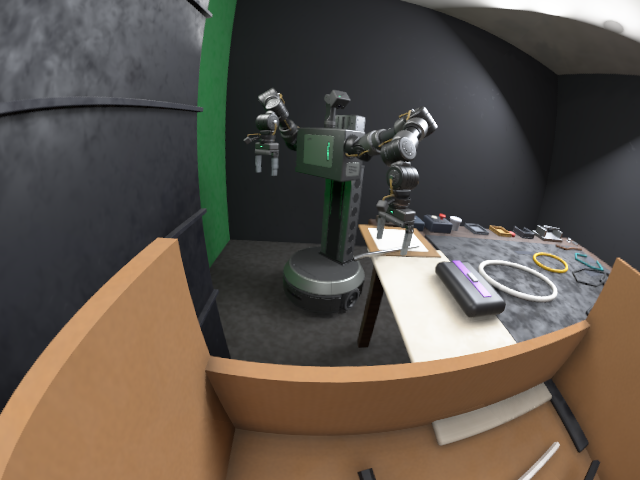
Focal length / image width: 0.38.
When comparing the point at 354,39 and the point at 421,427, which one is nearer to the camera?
the point at 421,427

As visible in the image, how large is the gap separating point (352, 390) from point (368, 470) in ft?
0.393

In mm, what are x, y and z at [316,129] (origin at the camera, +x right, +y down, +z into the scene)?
(-19, -588, 1200)

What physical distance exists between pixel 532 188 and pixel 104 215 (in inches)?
144.39

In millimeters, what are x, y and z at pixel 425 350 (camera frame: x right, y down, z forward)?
(196, 206, 390)

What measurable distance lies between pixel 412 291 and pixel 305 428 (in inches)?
16.60

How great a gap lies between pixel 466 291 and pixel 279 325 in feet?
3.773

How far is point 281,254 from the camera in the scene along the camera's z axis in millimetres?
2212

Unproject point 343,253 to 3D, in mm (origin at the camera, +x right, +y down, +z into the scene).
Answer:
(153, 88, 1575)

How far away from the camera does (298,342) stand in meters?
1.282

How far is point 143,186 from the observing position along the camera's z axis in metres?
0.444

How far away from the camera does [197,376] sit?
0.553 feet

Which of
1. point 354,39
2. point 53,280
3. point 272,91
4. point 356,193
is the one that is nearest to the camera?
point 53,280

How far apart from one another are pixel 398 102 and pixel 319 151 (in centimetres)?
124.3

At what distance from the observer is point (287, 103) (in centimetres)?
188.4

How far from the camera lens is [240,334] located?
1.290m

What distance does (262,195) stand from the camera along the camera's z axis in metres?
2.237

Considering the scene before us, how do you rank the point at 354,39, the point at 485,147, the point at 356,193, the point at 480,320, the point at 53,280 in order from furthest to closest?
1. the point at 485,147
2. the point at 354,39
3. the point at 356,193
4. the point at 480,320
5. the point at 53,280

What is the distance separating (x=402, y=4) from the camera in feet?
4.672

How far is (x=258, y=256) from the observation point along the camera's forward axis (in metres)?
2.147

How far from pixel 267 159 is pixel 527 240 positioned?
2.100m

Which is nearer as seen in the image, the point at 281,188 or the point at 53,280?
the point at 53,280
